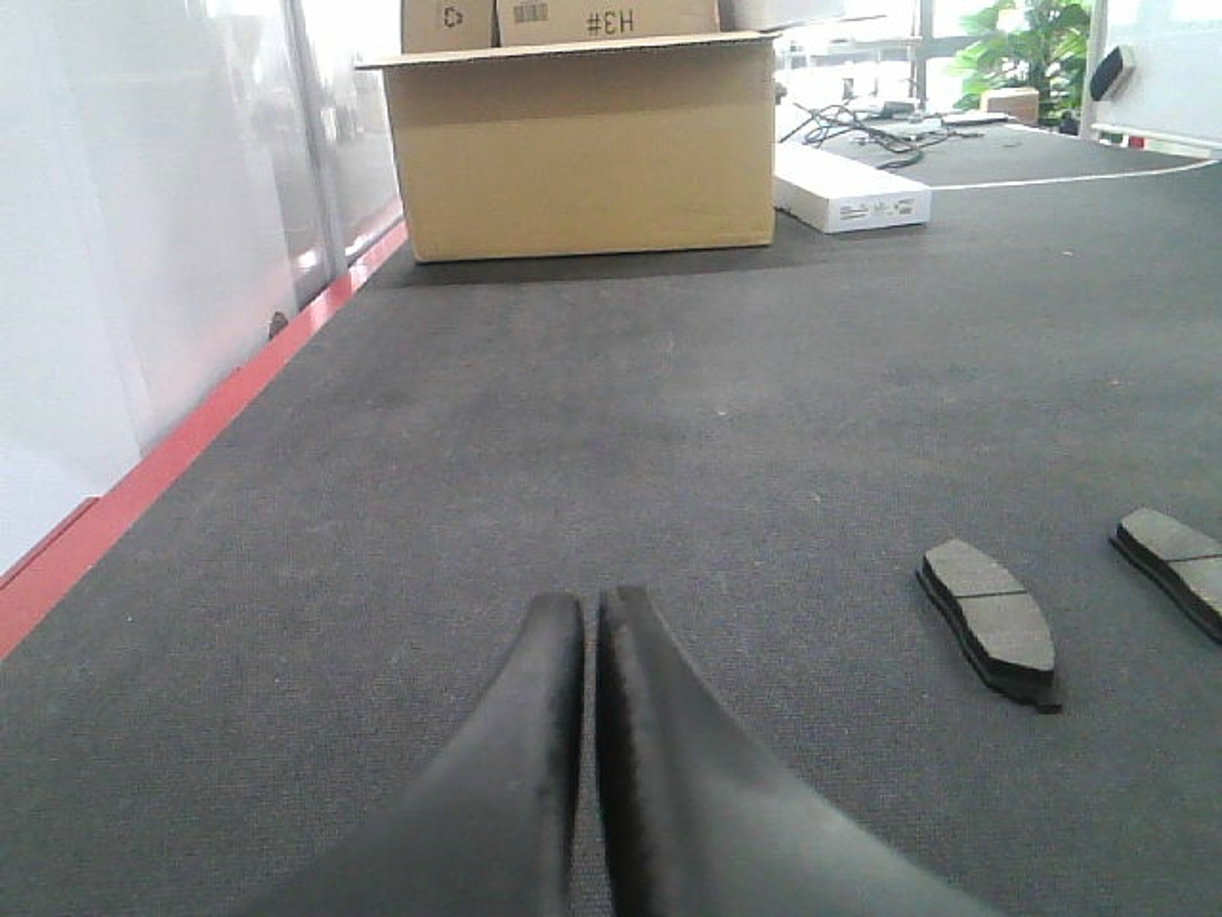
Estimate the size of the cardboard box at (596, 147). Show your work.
Actual size ~ 44.9 cm
Endpoints: (397, 159), (771, 137)
Size in pixels = sqrt((771 - 397)**2 + (159 - 137)**2) = 375 px
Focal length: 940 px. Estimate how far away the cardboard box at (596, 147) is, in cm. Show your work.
Distance = focal length * actual size / size in pixels = 940 * 44.9 / 375 = 112.5 cm
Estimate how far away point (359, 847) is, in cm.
6.8
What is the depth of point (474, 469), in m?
0.610
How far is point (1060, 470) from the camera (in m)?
0.554
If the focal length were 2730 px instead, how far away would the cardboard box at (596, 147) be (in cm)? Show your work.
Distance = focal length * actual size / size in pixels = 2730 * 44.9 / 375 = 326.9 cm
